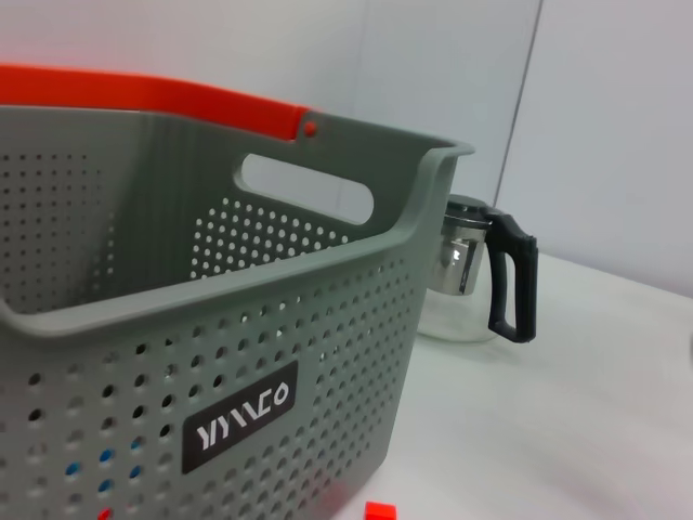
I want to know how far the spot at [240, 489] is from the camera. In cm, please. Number only. 24.7
what is distance between the spot at [90, 297] and the spot at [149, 437]
In cm, please. Number only. 29.4
So how far away from us is the spot at [17, 368] in this picture in cm? Number only. 15.8
